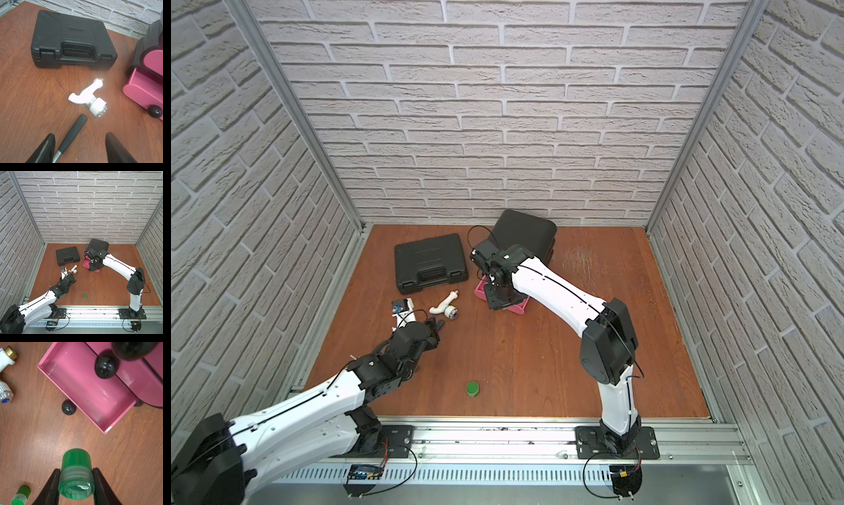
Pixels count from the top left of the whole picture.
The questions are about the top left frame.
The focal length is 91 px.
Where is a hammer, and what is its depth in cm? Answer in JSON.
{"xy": [73, 131], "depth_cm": 18.1}
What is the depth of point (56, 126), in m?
0.19
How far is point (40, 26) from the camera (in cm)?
25.1
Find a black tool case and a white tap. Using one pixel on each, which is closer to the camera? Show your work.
Black tool case: at (73, 38), depth: about 25.2 cm
White tap: at (88, 97), depth: about 21.4 cm
Compare the depths: 21.4 < 25.2
Closer to the camera: white tap
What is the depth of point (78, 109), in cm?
21.9
